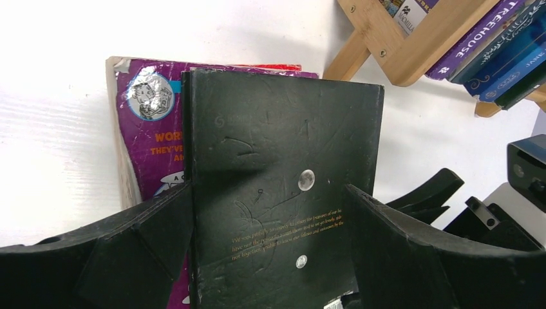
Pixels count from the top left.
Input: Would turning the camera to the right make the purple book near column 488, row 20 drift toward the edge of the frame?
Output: No
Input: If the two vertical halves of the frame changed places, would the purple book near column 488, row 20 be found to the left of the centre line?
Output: Yes
